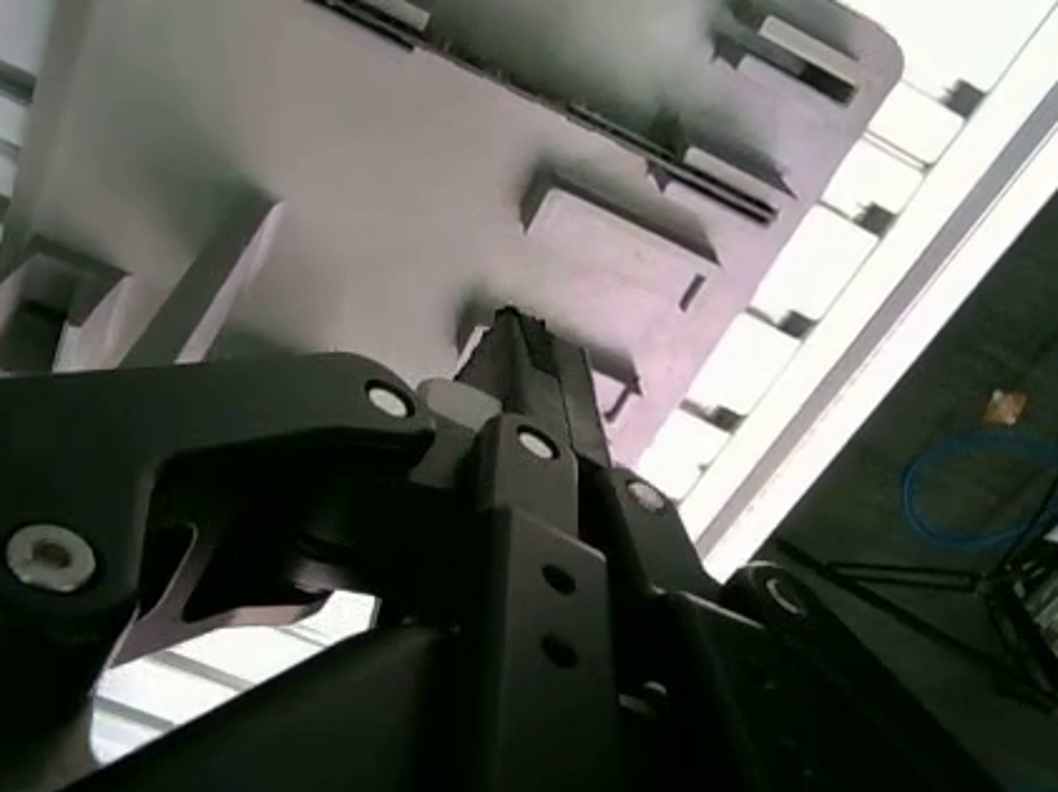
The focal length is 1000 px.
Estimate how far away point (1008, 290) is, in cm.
115.1
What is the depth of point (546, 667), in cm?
8.4
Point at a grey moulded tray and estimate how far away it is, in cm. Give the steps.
Pixel: (373, 94)
Endpoints: (45, 73), (826, 185)
Apparent size = sqrt((826 - 45)^2 + (185 - 73)^2) = 789 px
Physical size ≈ 22.6 cm
Depth = focal length * physical size / apparent size = 1000 * 22.6 / 789 = 28.6 cm
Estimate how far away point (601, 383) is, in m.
0.31
